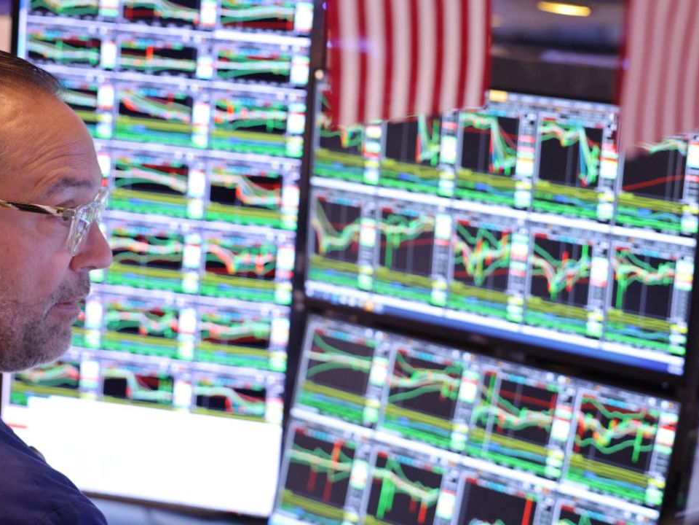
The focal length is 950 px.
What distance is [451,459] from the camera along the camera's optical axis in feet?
6.20

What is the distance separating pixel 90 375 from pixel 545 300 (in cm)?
107

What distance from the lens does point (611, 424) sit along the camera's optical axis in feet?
5.74

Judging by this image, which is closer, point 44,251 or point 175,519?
point 44,251

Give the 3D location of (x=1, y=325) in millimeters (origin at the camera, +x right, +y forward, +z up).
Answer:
(-461, 1262, -84)

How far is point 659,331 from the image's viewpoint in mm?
1718

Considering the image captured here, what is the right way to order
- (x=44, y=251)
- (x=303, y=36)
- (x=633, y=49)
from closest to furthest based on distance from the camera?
(x=44, y=251)
(x=633, y=49)
(x=303, y=36)

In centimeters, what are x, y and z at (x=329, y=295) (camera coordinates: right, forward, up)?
(-4, 204, -7)

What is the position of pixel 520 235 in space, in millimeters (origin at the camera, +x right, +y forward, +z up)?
(328, 1812, 51)

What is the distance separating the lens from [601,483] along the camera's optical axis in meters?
1.75

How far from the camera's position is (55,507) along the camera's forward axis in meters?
1.01

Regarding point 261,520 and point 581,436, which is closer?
point 581,436

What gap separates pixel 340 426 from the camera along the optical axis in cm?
203

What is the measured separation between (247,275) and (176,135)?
0.35m

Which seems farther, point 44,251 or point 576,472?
point 576,472

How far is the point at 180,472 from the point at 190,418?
13cm

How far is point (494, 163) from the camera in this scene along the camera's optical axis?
182cm

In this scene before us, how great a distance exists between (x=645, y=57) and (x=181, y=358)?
1.19 meters

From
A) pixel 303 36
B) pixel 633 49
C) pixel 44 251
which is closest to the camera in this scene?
pixel 44 251

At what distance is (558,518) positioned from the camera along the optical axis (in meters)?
1.79

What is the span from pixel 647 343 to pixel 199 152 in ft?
3.40

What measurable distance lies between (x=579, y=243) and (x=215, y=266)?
2.69ft

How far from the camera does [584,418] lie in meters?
1.77
